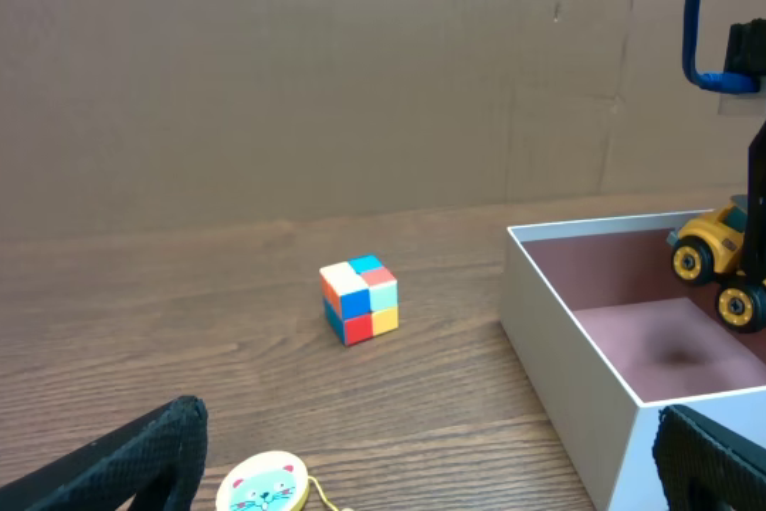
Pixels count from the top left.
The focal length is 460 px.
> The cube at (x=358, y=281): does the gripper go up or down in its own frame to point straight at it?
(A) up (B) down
(B)
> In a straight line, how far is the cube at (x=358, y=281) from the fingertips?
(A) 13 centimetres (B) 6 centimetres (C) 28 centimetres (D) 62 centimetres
(C)
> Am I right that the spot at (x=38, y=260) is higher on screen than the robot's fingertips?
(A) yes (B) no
(A)
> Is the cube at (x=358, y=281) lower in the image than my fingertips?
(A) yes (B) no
(B)
